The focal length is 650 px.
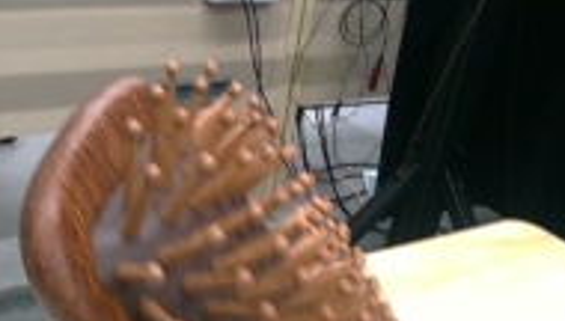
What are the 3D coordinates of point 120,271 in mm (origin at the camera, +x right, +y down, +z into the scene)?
(-26, 18, 100)

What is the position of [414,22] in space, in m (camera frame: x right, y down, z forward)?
(0.257, -0.272, 1.379)

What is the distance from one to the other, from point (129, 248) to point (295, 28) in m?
1.504

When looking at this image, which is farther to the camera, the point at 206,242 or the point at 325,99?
the point at 325,99

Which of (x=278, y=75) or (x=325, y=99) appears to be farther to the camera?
(x=325, y=99)

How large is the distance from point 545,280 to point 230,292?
0.460 meters

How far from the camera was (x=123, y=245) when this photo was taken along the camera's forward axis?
0.339 ft

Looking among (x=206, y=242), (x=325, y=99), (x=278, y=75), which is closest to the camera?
(x=206, y=242)

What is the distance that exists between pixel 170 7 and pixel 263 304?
132.8 centimetres

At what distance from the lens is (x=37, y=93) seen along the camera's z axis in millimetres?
1292

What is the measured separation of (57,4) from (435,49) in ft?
2.523

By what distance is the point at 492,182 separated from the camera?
1.556 meters

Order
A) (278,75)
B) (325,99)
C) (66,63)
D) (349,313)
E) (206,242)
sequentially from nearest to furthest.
(206,242), (349,313), (66,63), (278,75), (325,99)

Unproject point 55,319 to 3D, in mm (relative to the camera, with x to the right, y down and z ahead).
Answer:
(-35, 24, 94)

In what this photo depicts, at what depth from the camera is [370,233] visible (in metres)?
1.581

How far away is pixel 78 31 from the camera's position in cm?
128.2

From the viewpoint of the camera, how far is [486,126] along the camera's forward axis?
149.6cm

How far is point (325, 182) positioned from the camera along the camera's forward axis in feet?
6.371

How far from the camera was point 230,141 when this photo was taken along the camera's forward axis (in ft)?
0.332

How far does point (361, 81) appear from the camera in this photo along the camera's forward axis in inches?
69.36

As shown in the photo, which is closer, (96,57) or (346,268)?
(346,268)

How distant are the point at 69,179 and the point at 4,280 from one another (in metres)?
1.409

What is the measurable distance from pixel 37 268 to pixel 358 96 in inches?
67.25
